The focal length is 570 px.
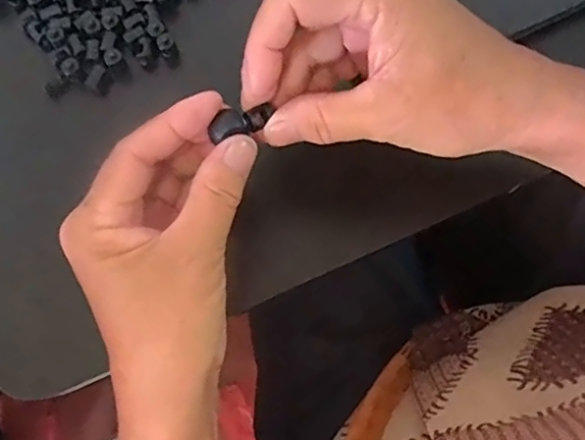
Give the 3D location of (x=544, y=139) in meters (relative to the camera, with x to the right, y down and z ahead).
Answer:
(0.102, -0.032, 0.231)

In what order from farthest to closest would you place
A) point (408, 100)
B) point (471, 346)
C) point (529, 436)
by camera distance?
point (471, 346)
point (529, 436)
point (408, 100)

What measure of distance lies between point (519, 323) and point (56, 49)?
326 mm

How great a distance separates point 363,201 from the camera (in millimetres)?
400

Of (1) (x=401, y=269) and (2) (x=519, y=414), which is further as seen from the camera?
(1) (x=401, y=269)

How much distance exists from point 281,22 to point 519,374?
0.747ft

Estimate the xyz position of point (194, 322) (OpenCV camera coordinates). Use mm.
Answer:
(-39, 41, 230)

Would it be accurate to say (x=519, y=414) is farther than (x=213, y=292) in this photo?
Yes

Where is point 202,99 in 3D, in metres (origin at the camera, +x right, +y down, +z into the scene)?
(-0.037, -0.049, 0.235)

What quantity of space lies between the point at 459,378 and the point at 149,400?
0.603 ft

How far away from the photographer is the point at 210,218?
236 mm

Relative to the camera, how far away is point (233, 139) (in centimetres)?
24.4

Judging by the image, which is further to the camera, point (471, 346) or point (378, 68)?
point (471, 346)

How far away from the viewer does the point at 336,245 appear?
1.326ft

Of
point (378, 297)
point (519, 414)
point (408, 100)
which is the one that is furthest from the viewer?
point (378, 297)

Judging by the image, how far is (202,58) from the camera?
0.361 meters

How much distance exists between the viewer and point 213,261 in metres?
0.236

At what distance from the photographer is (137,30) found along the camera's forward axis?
32.9 centimetres

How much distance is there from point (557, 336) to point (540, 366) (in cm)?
3.3

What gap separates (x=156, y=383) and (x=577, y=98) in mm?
200

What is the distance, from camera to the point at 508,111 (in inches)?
8.77

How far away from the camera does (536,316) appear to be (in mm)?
365

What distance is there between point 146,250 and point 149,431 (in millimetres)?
71
